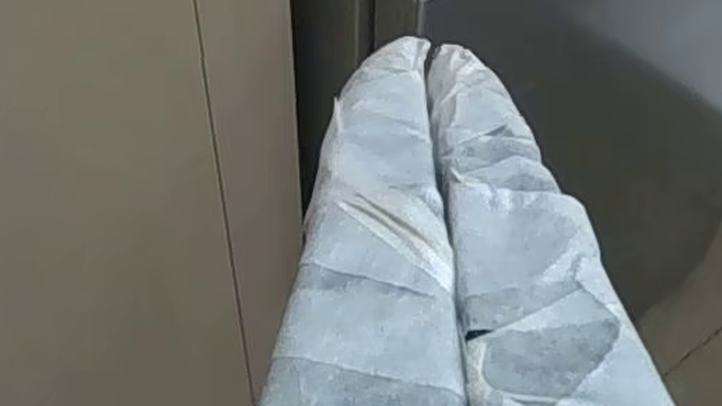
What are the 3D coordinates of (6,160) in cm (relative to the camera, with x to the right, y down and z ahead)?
(-18.6, -2.3, 47.2)

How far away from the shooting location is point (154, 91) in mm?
508

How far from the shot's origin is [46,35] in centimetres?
44.1

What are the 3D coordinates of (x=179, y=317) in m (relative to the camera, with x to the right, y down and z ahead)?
(-0.130, 0.080, 0.655)

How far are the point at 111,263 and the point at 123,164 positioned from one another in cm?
7.8

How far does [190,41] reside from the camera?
504 mm

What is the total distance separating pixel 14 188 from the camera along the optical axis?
0.488 m

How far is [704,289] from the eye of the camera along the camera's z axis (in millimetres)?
1332

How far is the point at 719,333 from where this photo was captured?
4.213ft

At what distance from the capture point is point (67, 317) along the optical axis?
1.899 ft

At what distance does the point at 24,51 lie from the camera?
0.438 meters

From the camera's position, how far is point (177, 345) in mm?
674

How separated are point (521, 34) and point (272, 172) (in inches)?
7.53

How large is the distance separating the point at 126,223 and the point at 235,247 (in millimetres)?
105

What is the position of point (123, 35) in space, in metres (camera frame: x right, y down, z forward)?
(-0.125, -0.089, 0.471)
